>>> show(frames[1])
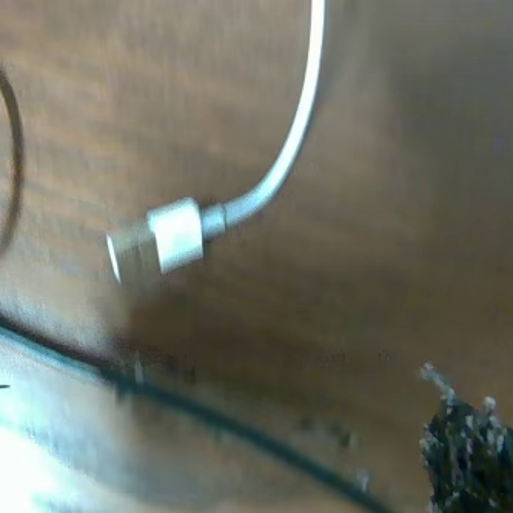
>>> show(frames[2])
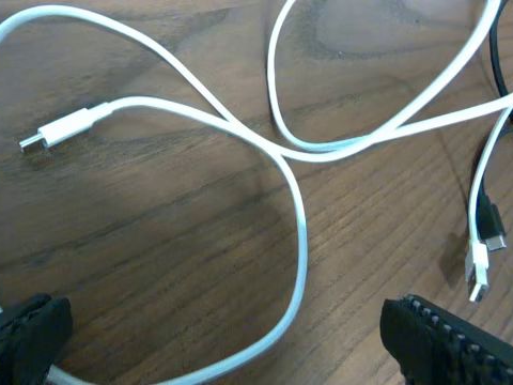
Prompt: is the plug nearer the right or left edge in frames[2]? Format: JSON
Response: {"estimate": "right"}

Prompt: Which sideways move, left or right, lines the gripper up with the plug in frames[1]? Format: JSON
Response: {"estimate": "left"}

